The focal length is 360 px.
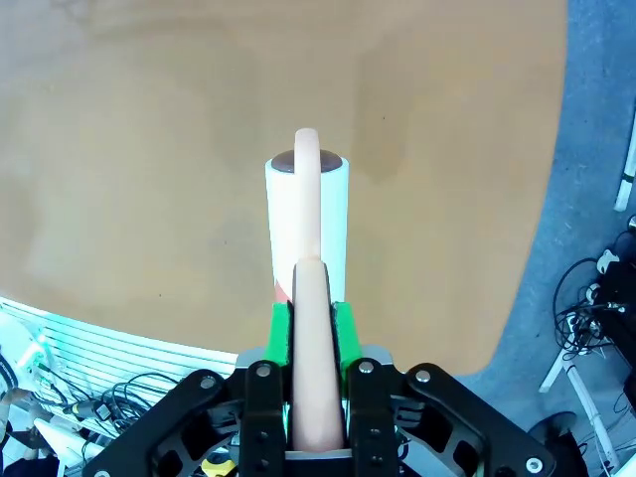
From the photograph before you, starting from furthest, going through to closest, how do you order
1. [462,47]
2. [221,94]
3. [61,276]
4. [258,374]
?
1. [61,276]
2. [221,94]
3. [462,47]
4. [258,374]

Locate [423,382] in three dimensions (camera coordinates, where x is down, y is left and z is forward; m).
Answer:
(0.043, -0.033, 0.104)

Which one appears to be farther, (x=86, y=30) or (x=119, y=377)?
(x=119, y=377)

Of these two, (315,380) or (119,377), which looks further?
(119,377)

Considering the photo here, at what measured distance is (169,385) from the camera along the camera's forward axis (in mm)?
626

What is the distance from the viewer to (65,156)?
0.380 metres

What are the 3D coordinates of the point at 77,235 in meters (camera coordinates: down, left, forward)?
(-0.015, 0.337, 0.424)

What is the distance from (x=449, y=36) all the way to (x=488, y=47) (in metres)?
0.042

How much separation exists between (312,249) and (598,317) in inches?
57.27

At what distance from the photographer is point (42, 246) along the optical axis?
0.442 m

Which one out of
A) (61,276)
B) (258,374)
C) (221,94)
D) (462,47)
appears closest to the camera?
(258,374)

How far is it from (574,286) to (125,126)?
4.793ft

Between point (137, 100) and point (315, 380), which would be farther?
point (137, 100)

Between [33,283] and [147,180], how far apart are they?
337 millimetres

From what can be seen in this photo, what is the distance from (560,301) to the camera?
45.73 inches

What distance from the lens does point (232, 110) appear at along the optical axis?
343 millimetres

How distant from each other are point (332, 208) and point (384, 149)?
18.2cm

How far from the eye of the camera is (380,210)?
372 mm

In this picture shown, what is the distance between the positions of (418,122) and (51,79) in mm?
458

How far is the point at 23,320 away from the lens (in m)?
0.621

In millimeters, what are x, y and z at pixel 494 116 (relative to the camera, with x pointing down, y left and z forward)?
(-131, -178, 320)

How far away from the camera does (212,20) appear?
30.5 centimetres

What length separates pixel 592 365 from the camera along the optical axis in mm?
1259
